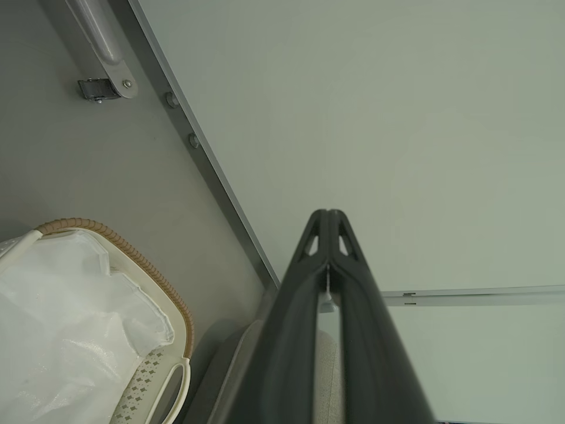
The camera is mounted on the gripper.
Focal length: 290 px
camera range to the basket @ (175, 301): 47.1 cm
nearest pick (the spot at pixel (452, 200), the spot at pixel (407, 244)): the spot at pixel (452, 200)
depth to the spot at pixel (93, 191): 52.0 cm
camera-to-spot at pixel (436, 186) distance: 58.4 cm
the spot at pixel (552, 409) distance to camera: 104.6 cm
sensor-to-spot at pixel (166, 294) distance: 46.3 cm
